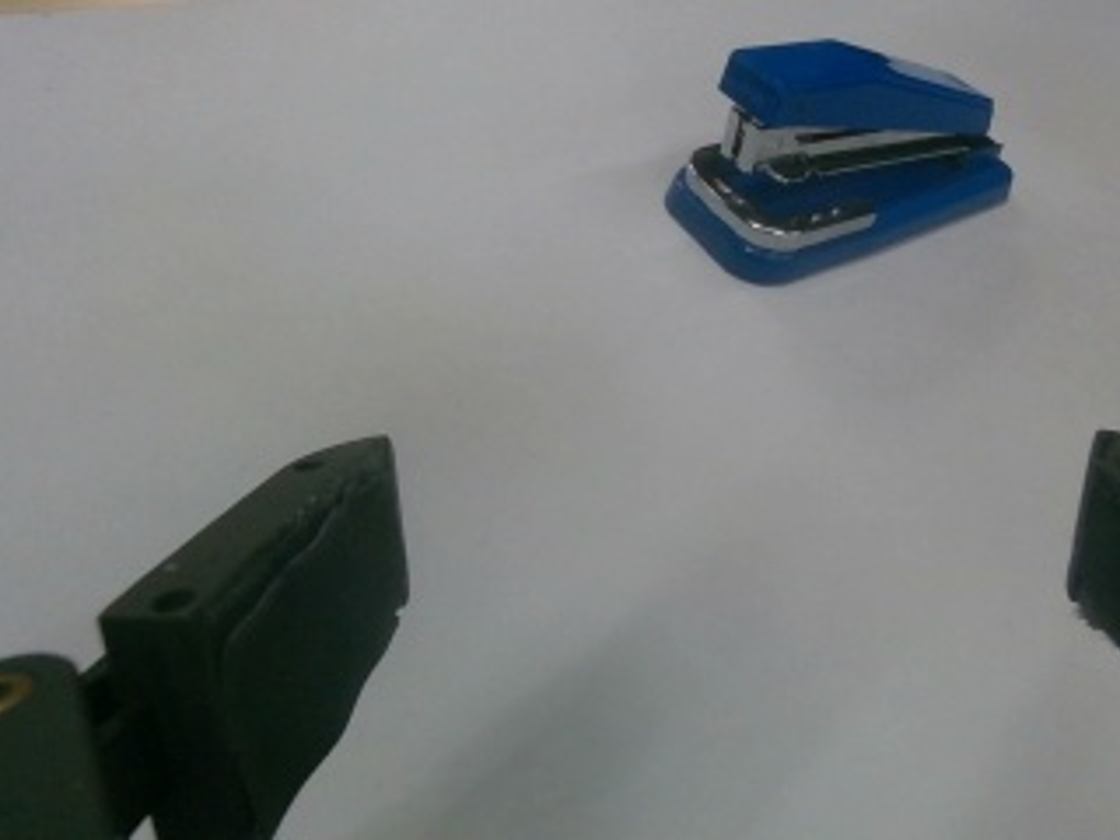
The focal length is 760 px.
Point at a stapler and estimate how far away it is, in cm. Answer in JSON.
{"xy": [855, 162], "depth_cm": 24.7}
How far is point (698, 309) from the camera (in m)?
0.227
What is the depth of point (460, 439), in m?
0.183
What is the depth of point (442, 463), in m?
0.178
